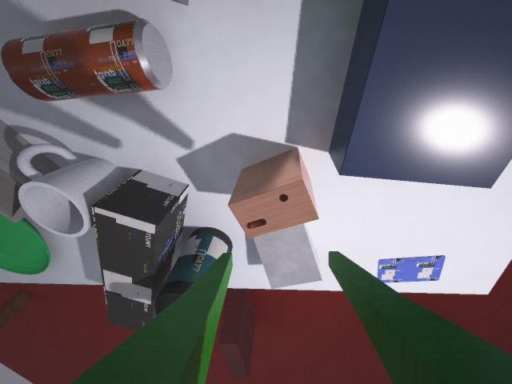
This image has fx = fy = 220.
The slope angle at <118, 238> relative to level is 0 deg.
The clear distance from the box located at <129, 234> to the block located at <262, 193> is 7.7 centimeters.
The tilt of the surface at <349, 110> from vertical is 0 deg.
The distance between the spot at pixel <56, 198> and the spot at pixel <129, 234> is 12.2 centimeters.
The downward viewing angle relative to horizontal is 58 deg.
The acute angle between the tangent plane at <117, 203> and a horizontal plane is 90 deg.
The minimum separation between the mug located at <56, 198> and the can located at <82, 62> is 5.1 centimeters.
